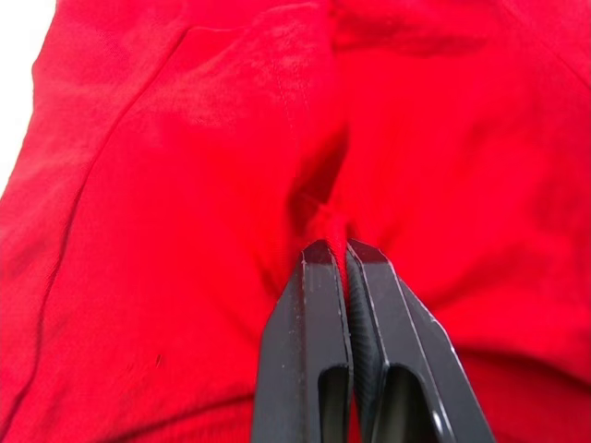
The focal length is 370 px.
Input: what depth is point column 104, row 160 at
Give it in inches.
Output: 5 in
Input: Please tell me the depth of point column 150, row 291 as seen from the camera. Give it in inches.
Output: 4 in
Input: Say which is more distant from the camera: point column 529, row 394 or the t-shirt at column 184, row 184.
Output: the t-shirt at column 184, row 184
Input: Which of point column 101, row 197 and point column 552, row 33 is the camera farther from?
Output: point column 552, row 33
